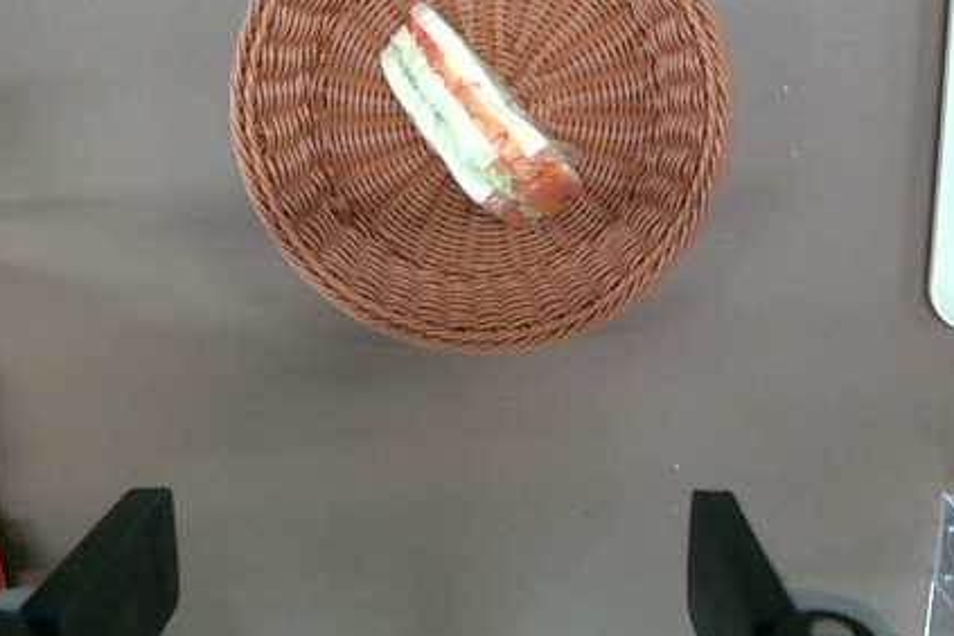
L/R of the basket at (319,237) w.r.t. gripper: left
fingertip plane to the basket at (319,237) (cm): 38.7
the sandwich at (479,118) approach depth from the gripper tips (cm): 31.3
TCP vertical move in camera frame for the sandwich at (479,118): up
